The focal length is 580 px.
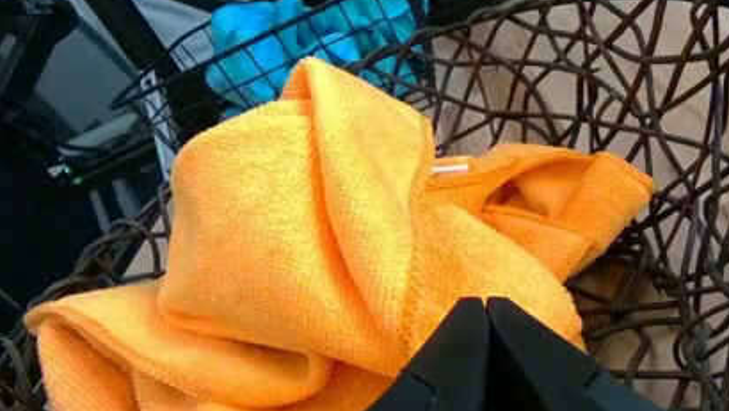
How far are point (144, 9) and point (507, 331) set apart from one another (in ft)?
2.520

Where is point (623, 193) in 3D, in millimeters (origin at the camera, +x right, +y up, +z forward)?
(113, 5, 241)

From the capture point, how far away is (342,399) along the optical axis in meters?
0.161

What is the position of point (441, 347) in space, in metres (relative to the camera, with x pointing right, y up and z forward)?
(0.011, -0.020, 0.081)

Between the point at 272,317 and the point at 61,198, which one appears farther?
the point at 61,198

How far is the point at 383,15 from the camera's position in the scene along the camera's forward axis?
0.594m

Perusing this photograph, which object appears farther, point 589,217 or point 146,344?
point 589,217

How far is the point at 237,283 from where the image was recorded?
0.162m

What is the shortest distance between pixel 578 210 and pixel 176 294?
169 millimetres

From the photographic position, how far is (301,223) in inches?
6.38

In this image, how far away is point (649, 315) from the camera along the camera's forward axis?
0.238 metres

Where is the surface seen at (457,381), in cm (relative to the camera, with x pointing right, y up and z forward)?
(1.2, -2.2, 7.0)

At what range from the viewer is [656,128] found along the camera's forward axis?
25.5cm

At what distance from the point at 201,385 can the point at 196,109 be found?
65.5 cm

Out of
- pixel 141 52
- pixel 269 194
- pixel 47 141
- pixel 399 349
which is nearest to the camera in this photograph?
pixel 399 349

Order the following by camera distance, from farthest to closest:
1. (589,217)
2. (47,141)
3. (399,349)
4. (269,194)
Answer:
(47,141) > (589,217) > (269,194) > (399,349)

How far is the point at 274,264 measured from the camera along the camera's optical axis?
0.516 feet

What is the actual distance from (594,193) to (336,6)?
425mm

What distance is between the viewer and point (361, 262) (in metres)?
0.149

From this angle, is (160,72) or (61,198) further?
(61,198)

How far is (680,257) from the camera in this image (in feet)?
0.808

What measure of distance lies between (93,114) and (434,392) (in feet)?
8.270

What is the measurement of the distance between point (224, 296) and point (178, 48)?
2.219 feet
